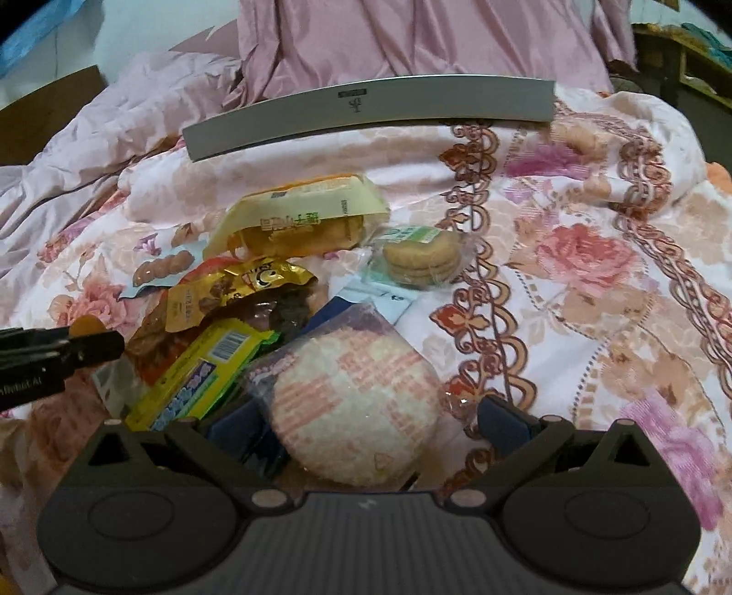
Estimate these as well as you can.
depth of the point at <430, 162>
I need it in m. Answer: 0.271 m
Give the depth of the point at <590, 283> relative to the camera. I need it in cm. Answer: 19.0 cm
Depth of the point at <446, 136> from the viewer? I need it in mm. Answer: 244 mm
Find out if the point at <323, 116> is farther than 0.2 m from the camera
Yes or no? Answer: Yes
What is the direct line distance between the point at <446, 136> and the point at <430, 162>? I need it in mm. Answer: 32 mm
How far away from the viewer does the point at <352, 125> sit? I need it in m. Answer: 0.256 m
